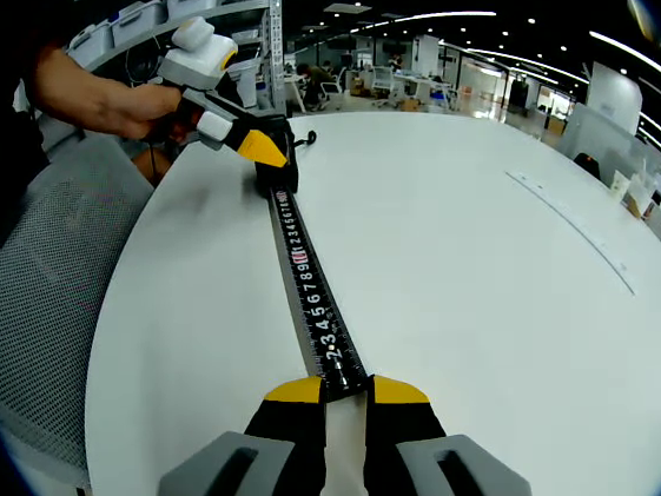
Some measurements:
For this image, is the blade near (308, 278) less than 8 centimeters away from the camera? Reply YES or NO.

NO

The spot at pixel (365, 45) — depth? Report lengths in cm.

about 423.5 centimeters

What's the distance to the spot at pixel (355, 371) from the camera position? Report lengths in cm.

about 11.1 centimeters

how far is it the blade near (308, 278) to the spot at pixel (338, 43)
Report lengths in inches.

about 241.3 inches

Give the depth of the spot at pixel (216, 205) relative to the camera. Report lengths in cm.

about 27.3 centimeters

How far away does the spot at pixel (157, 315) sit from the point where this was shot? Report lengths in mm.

about 159 millimeters

